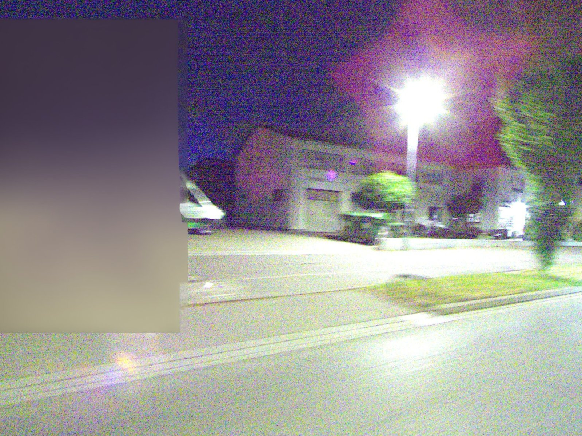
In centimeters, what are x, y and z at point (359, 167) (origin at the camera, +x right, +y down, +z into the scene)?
(510, -363, 2691)

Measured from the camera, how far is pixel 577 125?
8713 millimetres

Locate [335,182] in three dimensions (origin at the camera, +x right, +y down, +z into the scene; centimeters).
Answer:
(312, -246, 2559)

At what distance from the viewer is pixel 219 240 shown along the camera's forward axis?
13.7 metres

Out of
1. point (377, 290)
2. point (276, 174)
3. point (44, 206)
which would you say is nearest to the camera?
point (377, 290)

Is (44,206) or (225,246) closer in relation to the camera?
(44,206)

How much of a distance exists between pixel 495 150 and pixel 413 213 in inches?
337

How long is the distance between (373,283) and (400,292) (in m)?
0.77

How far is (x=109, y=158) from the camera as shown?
144 ft

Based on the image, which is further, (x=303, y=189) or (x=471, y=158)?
(x=471, y=158)

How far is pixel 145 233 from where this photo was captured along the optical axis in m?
14.3

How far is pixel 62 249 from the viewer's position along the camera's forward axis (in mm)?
9292

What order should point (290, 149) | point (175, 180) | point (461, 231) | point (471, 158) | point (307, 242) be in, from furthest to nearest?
point (471, 158)
point (461, 231)
point (290, 149)
point (175, 180)
point (307, 242)

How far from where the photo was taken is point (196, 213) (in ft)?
53.8

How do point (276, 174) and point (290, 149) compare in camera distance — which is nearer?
point (290, 149)

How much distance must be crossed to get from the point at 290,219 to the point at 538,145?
16.1 metres

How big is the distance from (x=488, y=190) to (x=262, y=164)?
732 inches

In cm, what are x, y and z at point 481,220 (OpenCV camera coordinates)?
(1582, 19, 3023)

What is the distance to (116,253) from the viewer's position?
9556 mm

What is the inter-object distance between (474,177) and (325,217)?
1468 centimetres

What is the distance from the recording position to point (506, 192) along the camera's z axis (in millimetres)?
30209

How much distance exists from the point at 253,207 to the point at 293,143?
23.1ft

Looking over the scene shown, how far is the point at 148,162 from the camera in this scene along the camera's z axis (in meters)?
46.3
